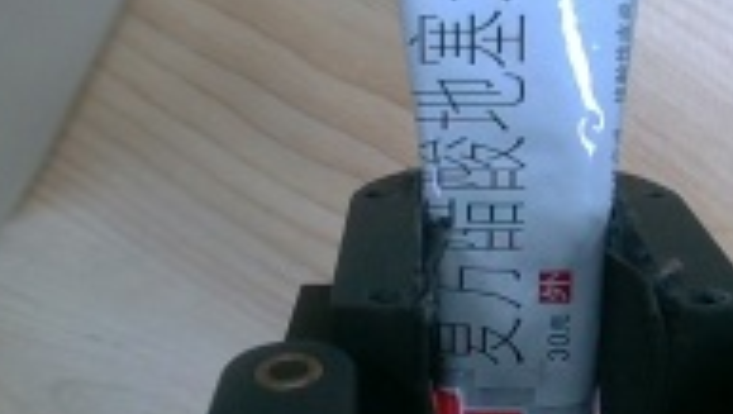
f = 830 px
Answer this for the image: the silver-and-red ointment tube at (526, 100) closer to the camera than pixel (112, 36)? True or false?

true

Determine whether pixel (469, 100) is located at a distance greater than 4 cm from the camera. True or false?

true

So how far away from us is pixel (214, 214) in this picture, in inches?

~8.5 in

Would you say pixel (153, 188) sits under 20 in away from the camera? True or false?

true

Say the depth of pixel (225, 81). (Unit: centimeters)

~21.0 cm

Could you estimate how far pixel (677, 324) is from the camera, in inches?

~3.0 in

